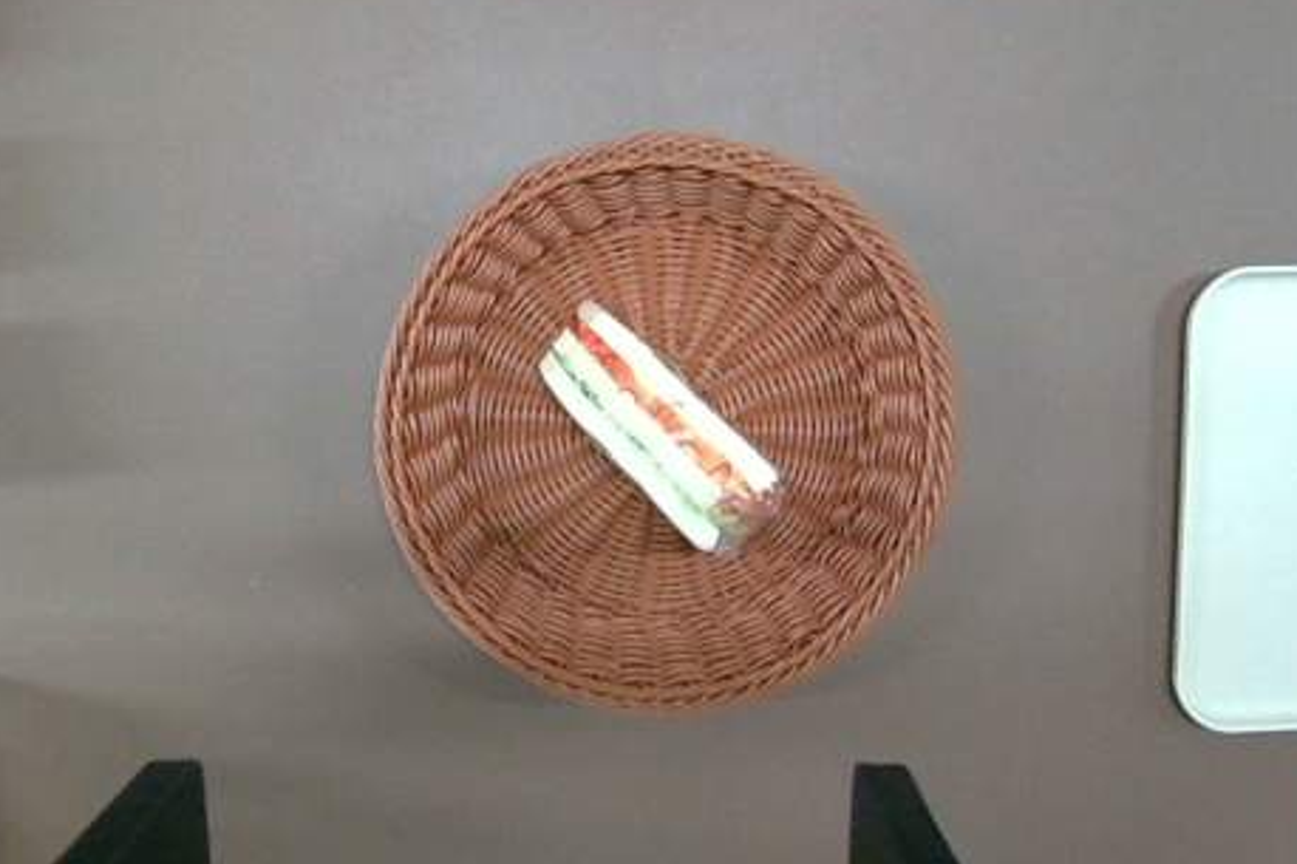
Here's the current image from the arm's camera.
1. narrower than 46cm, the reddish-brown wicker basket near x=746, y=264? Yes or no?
yes
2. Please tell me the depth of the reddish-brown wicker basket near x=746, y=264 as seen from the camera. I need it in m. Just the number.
0.59
